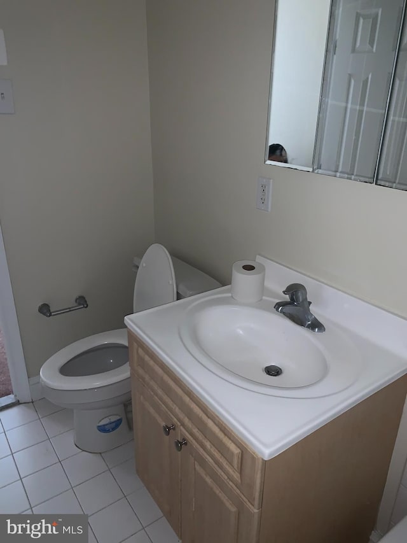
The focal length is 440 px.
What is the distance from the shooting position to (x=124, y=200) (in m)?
2.17

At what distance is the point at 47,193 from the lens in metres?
1.95

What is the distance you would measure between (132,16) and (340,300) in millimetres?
1511

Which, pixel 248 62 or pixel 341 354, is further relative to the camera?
pixel 248 62

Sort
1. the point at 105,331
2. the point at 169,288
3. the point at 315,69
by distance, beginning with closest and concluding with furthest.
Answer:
the point at 315,69, the point at 169,288, the point at 105,331

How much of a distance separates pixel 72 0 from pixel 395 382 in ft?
5.99

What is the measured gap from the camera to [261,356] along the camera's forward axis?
1363 millimetres

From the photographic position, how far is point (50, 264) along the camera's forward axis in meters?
2.07

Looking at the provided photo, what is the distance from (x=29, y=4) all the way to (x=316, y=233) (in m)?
1.39

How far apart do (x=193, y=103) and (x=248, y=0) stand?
1.45 ft

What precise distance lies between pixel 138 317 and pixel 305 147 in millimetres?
745

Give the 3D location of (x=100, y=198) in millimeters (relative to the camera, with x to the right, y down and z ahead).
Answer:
(-493, -349, 2100)

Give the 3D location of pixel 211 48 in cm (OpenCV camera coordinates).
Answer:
(3, -82, 162)

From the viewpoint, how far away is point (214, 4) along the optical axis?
1560mm

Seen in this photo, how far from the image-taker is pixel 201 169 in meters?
1.83

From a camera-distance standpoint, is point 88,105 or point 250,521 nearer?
point 250,521

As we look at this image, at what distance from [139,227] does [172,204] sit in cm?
27

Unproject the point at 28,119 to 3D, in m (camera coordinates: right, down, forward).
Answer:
(-0.72, -0.63, 1.81)

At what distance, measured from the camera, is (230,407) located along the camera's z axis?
101cm

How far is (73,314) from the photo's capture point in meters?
2.23

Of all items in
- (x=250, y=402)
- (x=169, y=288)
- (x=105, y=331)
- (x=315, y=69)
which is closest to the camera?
(x=250, y=402)

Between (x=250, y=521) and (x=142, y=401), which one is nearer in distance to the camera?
(x=250, y=521)

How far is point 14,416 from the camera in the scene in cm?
213
